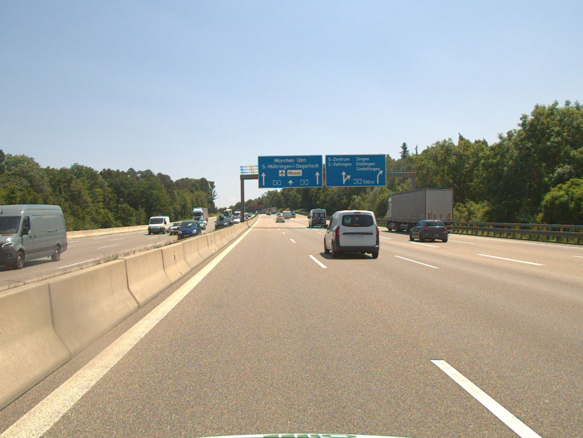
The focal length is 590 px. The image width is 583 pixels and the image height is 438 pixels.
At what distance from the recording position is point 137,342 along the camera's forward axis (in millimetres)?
7141

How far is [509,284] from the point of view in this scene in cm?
1375

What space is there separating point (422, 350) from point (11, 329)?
14.3 ft

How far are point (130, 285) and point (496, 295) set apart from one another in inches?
278

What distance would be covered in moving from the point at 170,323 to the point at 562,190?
153ft

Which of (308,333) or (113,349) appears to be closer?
(113,349)

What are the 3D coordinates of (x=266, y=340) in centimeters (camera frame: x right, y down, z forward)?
(-32, 145, 739)

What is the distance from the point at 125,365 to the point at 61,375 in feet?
2.08

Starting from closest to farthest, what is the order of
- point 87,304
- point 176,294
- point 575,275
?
point 87,304, point 176,294, point 575,275

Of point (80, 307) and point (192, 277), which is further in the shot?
point (192, 277)

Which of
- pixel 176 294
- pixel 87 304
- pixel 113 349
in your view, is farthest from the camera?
pixel 176 294

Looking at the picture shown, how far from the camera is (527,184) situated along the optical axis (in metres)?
59.6

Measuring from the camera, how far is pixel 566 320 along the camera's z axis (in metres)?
8.95

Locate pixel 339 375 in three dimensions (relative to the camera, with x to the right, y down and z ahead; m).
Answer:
(0.47, 1.45, 5.75)

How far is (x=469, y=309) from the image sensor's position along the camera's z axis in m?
10.0

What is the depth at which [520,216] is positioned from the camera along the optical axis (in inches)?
2146

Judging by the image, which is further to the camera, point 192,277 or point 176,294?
point 192,277

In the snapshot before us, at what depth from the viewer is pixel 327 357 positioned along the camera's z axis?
6.50 metres

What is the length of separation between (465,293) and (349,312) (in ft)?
11.8

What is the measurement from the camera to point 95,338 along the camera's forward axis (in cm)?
711

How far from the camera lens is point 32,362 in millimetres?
5380

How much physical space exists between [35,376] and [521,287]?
35.8ft

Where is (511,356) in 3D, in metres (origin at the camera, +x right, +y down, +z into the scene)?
(2.43, 1.45, 6.57)
